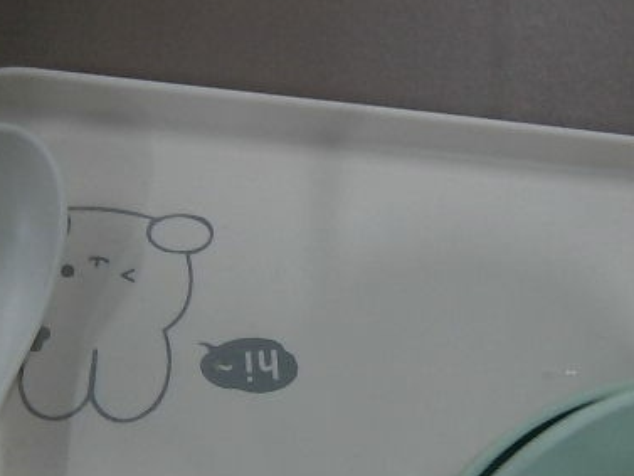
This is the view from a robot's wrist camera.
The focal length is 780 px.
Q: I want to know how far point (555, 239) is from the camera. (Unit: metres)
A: About 0.249 metres from the camera.
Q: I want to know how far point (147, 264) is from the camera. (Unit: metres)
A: About 0.236 metres from the camera.
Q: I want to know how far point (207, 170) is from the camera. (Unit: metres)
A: About 0.245 metres from the camera.
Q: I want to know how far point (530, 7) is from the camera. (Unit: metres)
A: About 0.269 metres from the camera.
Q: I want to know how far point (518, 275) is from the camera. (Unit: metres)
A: About 0.246 metres from the camera.
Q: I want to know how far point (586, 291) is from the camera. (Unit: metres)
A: About 0.246 metres from the camera.
